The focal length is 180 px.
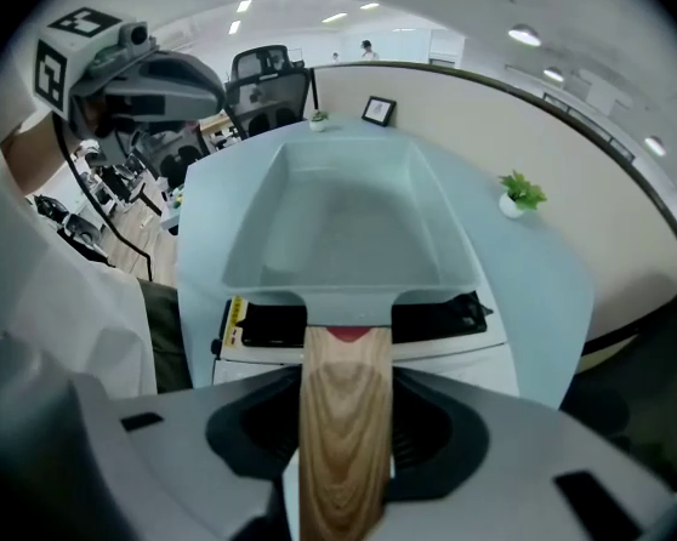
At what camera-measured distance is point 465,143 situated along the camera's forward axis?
44.8cm

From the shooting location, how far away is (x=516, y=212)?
0.966 feet

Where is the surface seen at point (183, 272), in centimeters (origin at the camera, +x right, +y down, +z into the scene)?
(-28.8, 0.2, 28.7)

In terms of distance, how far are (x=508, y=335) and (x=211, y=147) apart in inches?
71.00

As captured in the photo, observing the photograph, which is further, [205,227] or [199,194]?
[199,194]

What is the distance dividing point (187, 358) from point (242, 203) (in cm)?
32.7

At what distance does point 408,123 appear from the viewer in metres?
0.582

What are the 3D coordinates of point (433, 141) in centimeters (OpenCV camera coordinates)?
(34.3, -47.8, 54.1)

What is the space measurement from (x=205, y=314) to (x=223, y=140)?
1.063m

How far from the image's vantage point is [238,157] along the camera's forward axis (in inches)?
21.67

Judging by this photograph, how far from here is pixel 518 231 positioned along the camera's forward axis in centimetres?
30.1

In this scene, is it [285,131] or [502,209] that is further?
[285,131]

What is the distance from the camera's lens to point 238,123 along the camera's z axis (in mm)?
818

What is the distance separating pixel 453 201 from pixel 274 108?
3.780ft

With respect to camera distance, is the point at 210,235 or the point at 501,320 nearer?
the point at 501,320

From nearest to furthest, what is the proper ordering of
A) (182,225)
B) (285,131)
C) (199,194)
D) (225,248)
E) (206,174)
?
(225,248)
(182,225)
(199,194)
(206,174)
(285,131)

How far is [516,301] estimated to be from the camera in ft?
0.726

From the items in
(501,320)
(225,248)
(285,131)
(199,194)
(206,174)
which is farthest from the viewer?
(285,131)

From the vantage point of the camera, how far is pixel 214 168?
1.740ft

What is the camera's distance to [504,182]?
0.291m

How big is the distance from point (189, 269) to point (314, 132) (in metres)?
0.651

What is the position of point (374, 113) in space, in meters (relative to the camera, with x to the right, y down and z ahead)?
(0.144, -0.675, 0.636)

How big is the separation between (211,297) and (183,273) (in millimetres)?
101
